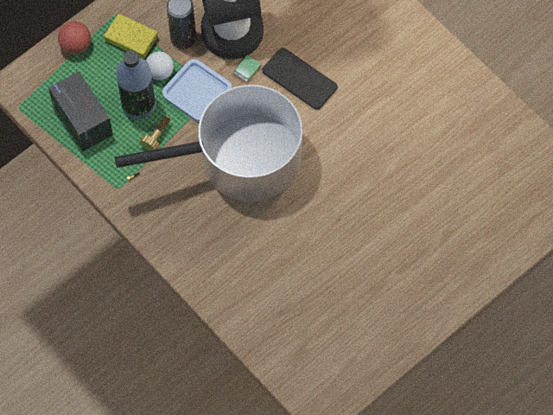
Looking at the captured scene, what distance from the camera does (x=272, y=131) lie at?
4.24 metres

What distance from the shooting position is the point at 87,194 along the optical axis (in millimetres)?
4188

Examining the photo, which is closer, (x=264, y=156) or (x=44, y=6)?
(x=264, y=156)

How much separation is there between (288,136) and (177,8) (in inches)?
13.11

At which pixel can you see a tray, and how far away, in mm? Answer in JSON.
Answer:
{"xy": [194, 88], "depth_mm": 4280}

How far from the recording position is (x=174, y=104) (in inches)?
167.53

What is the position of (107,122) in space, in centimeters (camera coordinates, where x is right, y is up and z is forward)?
(-33.1, 16.7, 418.4)

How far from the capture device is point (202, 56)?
431.5cm

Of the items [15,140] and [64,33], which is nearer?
[64,33]

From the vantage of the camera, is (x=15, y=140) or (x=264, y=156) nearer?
(x=264, y=156)

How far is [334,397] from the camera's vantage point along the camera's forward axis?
4.00m

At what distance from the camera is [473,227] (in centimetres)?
414.3

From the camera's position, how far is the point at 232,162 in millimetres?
4208

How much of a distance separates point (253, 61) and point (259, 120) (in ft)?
0.43

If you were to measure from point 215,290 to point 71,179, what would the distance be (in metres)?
0.38

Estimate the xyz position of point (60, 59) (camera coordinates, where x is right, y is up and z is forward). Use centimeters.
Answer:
(-43.7, 29.9, 431.8)

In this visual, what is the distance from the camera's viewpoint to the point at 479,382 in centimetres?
494.6

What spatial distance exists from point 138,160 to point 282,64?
16.06 inches

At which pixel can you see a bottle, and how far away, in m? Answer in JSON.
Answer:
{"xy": [136, 86], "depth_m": 4.135}
